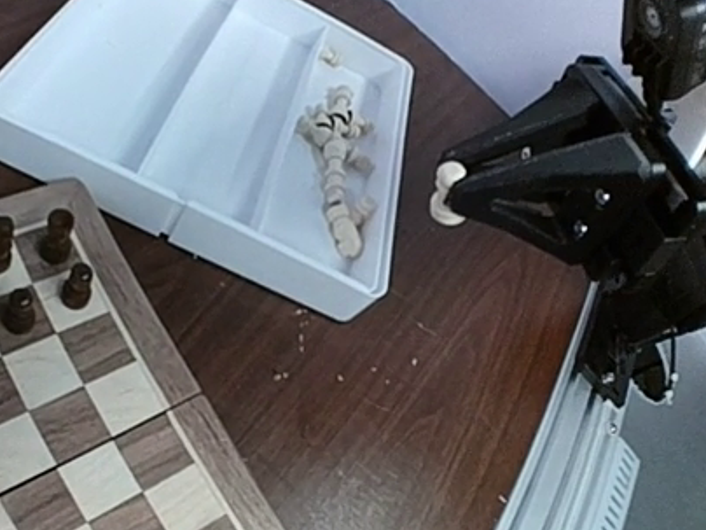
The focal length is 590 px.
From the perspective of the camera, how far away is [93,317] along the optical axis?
276 mm

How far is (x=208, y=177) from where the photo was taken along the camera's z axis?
15.22 inches

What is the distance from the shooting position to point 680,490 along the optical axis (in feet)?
1.68

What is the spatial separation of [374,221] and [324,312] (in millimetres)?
77

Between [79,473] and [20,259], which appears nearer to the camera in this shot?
[79,473]

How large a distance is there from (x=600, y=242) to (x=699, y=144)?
0.207ft

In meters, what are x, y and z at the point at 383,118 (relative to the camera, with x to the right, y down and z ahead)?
(0.028, -0.127, 0.501)

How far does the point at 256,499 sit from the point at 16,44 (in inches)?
13.70

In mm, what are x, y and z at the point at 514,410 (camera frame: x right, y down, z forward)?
(127, 112, 440)

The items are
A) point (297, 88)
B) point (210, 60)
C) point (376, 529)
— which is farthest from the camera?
point (297, 88)

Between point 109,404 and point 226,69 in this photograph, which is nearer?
point 109,404

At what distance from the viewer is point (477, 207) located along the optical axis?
0.760 feet

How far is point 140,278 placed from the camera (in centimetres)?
32.8

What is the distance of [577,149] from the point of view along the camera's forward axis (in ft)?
0.73

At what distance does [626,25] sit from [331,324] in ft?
0.84

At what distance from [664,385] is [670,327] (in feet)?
0.32

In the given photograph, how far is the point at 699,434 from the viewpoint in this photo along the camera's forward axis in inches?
23.00

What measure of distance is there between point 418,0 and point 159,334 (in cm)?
59.3

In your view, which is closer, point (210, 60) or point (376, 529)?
point (376, 529)

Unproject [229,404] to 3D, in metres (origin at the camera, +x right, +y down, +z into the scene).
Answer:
(-0.069, 0.079, 0.321)

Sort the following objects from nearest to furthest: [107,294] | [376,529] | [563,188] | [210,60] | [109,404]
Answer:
[563,188] < [109,404] < [107,294] < [376,529] < [210,60]

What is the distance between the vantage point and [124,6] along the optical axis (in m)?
0.43

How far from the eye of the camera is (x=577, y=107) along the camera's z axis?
23.5 centimetres
